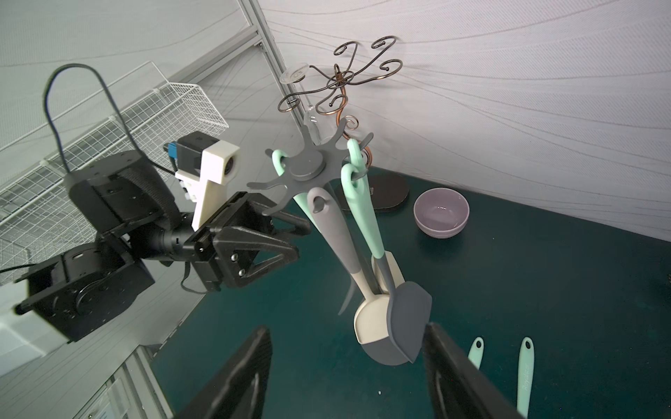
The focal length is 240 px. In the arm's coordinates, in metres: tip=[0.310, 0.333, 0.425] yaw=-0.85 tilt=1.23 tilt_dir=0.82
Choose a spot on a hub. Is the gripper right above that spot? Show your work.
Hub: pixel (304, 168)
Spot straight below the gripper: (414, 415)
Error right in the image ~ -0.042 m
Error up in the image ~ 0.134 m
Image right, in the arm's axes = (cos(yaw), sin(yaw)) = (cos(-0.85), sin(-0.85)) = (0.660, -0.751)
Image up, in the arm's axes = (-sin(yaw), cos(yaw)) = (0.751, 0.660)
Move = error right * image right + error up * image up = -0.042 * (0.660, -0.751) + 0.134 * (0.751, 0.660) = (0.073, 0.120) m
New position = tip + move = (0.310, 0.333) + (0.073, 0.120) = (0.383, 0.453) m
Length of the move = sqrt(0.073**2 + 0.120**2) = 0.140 m
Lined up (within 0.02 m)? 0.140 >= 0.02, so no
